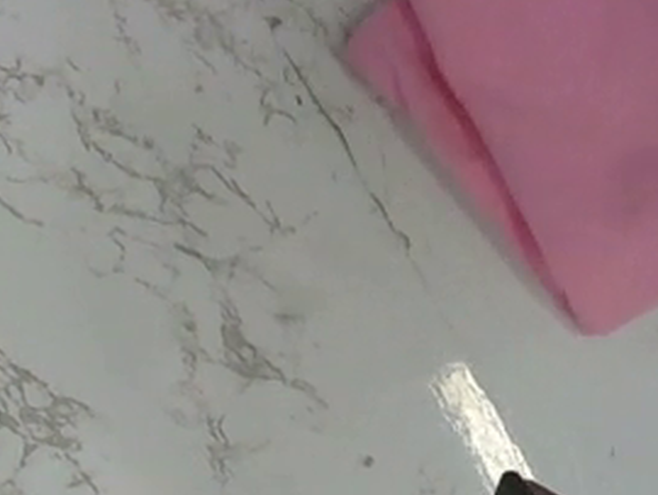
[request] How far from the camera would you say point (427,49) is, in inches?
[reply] It's 14.1 in away.
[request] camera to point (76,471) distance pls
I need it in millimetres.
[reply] Around 339 mm.
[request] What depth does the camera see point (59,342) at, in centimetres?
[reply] 34.3 cm or so.
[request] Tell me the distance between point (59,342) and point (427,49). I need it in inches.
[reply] About 6.7 in apart.
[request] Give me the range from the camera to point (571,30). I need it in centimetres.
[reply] It's 36.3 cm away.
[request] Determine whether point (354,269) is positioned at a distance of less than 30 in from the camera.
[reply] Yes
